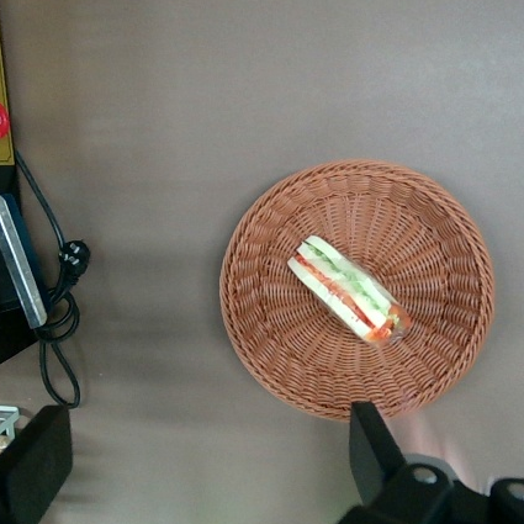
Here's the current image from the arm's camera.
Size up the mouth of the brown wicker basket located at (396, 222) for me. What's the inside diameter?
27 centimeters
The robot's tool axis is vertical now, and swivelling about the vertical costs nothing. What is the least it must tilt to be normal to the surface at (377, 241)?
3 degrees
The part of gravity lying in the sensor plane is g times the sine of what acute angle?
15 degrees
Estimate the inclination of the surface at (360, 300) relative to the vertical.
41 degrees
